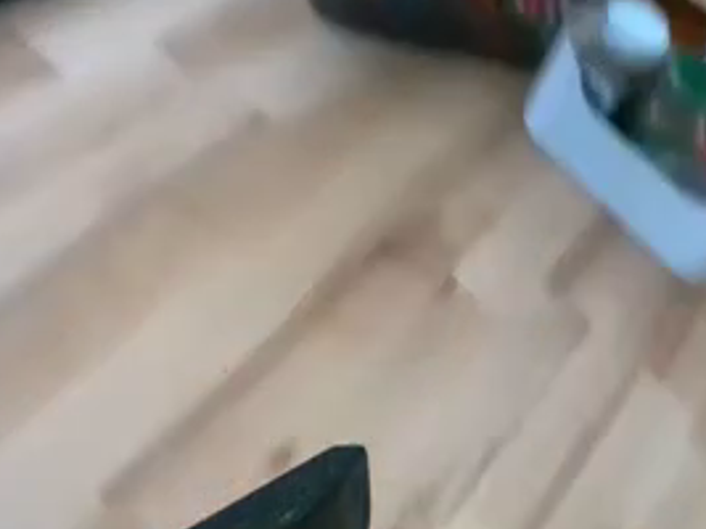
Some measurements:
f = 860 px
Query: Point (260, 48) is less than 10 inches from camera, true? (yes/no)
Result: No.
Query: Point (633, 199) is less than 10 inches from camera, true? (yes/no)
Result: No.
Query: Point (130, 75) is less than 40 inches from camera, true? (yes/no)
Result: Yes.
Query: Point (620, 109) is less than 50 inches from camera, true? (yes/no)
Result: Yes.
